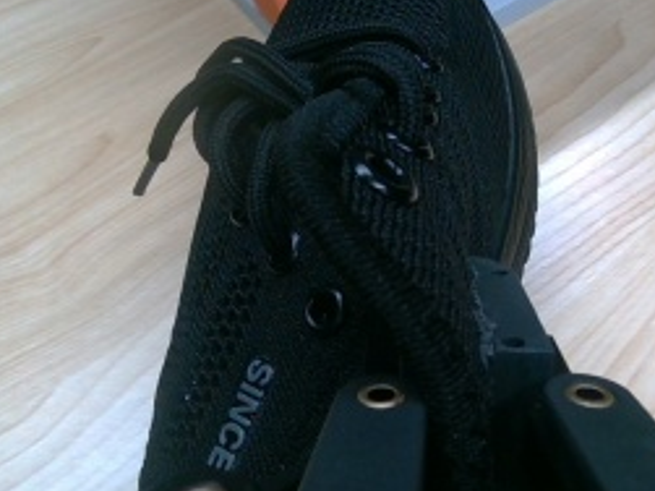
I need the actual distance from the spot at pixel (x=465, y=385) to the spot at pixel (x=330, y=152), not the on-screen one. -> 4.3 centimeters
Check whether the distance from the camera to the spot at pixel (x=92, y=325) is below 10 centimeters. True or false? -> false
distance from camera to the spot at pixel (x=82, y=202)? -> 27.4 centimeters
